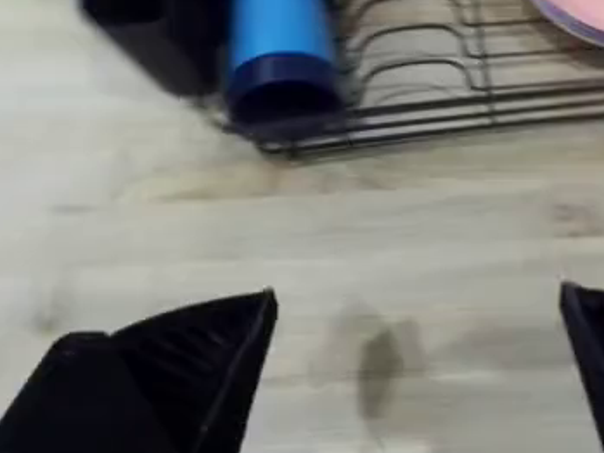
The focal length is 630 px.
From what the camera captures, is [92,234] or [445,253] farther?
[92,234]

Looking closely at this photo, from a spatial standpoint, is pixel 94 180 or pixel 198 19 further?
pixel 94 180

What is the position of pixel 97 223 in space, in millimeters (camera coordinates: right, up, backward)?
(-146, 2, -496)

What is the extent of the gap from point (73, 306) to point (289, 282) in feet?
0.508

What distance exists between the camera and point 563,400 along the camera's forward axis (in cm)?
40.6

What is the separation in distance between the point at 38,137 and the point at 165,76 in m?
0.138

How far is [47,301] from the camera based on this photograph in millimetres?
487

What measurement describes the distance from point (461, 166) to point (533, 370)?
0.514 ft

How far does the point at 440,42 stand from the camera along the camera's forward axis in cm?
48.8

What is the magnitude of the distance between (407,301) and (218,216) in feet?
0.498

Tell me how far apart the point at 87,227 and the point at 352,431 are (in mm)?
244

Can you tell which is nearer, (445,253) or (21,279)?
(445,253)

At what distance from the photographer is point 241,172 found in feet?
1.598

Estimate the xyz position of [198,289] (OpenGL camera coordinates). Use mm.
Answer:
(-72, -45, -470)

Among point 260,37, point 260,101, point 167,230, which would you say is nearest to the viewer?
point 260,37

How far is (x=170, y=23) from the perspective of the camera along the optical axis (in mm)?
382

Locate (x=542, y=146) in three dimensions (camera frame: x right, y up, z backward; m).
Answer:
(0.179, 0.061, -0.452)

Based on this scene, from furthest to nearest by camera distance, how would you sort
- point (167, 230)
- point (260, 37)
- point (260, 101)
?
point (167, 230) > point (260, 101) > point (260, 37)

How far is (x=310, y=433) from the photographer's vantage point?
431mm

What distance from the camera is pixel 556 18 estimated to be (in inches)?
16.72

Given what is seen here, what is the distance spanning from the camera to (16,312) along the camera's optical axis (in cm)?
48.9

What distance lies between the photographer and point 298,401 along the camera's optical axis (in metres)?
0.438

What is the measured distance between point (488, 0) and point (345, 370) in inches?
12.13
